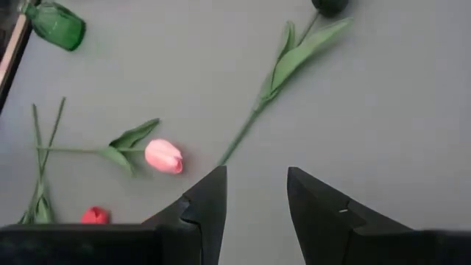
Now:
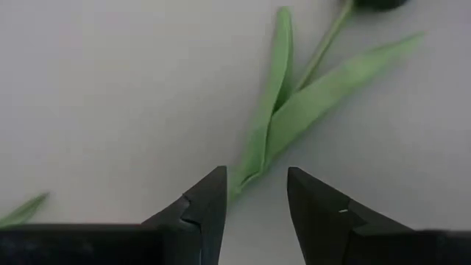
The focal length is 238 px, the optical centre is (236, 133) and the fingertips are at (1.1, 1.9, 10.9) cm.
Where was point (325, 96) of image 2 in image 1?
[302, 50]
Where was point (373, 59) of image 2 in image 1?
[327, 32]
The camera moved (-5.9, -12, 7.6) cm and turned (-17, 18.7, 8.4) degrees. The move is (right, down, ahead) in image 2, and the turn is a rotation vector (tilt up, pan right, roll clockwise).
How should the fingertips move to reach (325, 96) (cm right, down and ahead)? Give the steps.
Same point in image 1: (302, 50)
Lens distortion: small
Corrected for the turn = (302, 50) rotated by (17, -18.7, -8.4) degrees = (206, -42)
Parallax in y = -42 − 96 = -138 px
Pixels from centre = -42 − 133 = -175 px
Depth = (focal length × move down − pixels from centre × move ahead) ÷ parallax = (238 × (-12) − (-175) × 7.6) ÷ (-138) = (-2856 − (-1330)) ÷ (-138) = -1526 ÷ (-138) = 11.1 cm
Right of the camera = (x − centre x) × depth ÷ focal length = (325 − 236) × 11.1 ÷ 238 = 4.2 cm
Down from the camera = (y − centre y) × depth ÷ focal length = (96 − 133) × 11.1 ÷ 238 = -1.7 cm
From the fingertips = (right, down, depth) − fingertips = (4.2, -1.7, 11.1) − (1.1, 1.9, 10.9) = (3.1, -3.6, 0.2) cm
If I closed now, would that point be between the fingertips? no
